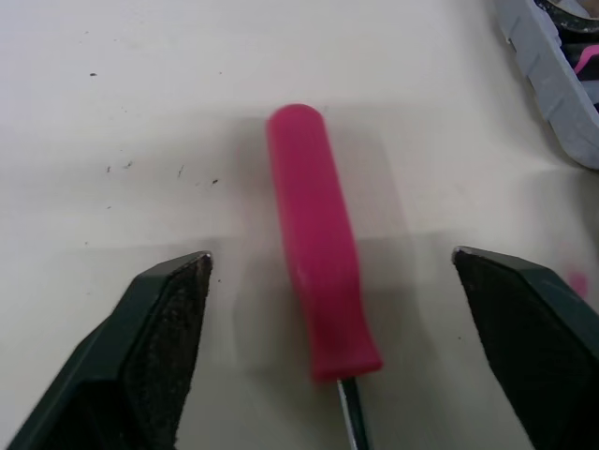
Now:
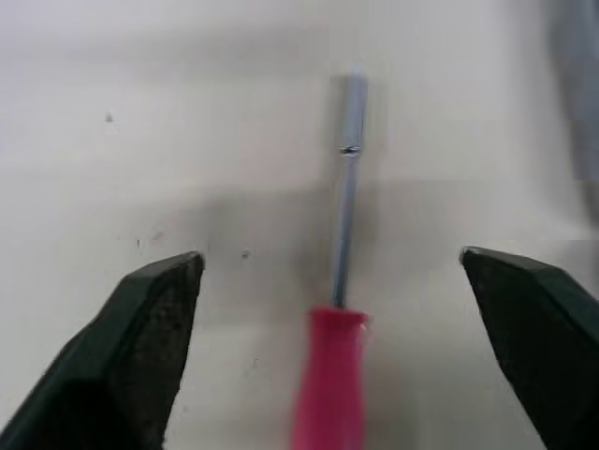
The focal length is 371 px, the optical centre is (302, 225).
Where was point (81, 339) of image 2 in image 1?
on the gripper
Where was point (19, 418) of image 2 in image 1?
on the gripper
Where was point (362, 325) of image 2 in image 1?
moved
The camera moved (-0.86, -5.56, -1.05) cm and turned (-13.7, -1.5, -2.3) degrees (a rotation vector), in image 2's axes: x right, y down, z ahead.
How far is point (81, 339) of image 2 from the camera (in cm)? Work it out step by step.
In image 1: it moves with the camera, so can't triangulate
Depth by eye ≈ 6.0 cm
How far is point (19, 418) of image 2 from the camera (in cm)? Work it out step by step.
In image 1: it moves with the camera, so can't triangulate
Depth by eye ≈ 5.4 cm
